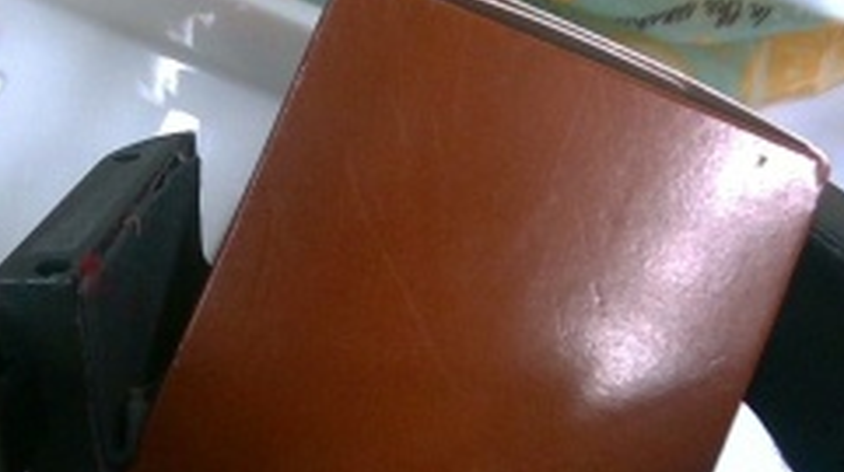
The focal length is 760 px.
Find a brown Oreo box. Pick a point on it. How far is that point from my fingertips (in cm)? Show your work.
Where the fingertips would meet: pixel (439, 215), depth ≈ 11.4 cm
Brown Oreo box: pixel (453, 386), depth ≈ 7.0 cm
Forward = object depth - fingertip depth = 7.0 - 11.4 = -4.4 cm
Right of the fingertips ≈ -0.2 cm
Down from the fingertips ≈ 1.3 cm
Total distance = √(forward² + right² + down²) = √((-4.4)² + (-0.2)² + 1.3²) = 4.6 cm
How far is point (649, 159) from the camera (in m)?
0.07
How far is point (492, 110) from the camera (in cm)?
7.0
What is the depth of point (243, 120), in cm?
16.7
